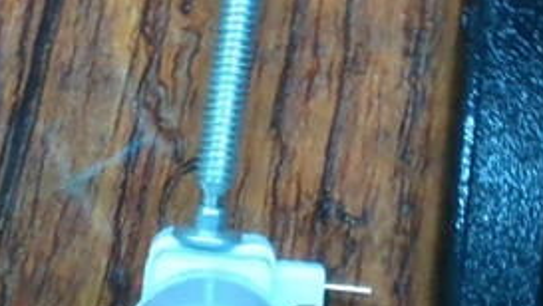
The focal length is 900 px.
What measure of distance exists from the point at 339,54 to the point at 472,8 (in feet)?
0.165

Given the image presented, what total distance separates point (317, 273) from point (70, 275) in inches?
3.63

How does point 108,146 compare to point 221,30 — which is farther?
point 108,146

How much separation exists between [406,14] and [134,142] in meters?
0.112

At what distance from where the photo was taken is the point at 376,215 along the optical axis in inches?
13.33

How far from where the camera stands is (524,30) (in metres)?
0.320

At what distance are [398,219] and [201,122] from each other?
8.1 centimetres

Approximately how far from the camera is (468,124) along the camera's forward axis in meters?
0.321

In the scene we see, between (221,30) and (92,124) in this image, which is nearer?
(221,30)

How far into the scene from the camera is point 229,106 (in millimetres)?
310

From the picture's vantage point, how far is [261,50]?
0.332 meters

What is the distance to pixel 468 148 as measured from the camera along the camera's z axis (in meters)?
0.321

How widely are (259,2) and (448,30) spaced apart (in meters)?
0.071

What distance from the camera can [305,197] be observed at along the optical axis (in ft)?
1.107

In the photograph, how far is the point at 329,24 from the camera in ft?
1.089

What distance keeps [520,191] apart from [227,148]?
0.104m

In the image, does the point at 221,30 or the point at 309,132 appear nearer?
the point at 221,30

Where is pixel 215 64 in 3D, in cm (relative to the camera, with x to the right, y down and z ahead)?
(-1.9, -3.1, 31.0)

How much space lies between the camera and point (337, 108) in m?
0.335

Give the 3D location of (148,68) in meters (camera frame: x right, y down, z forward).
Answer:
(-0.046, -0.031, 0.331)

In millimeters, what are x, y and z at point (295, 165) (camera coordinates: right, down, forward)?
(9, 5, 336)
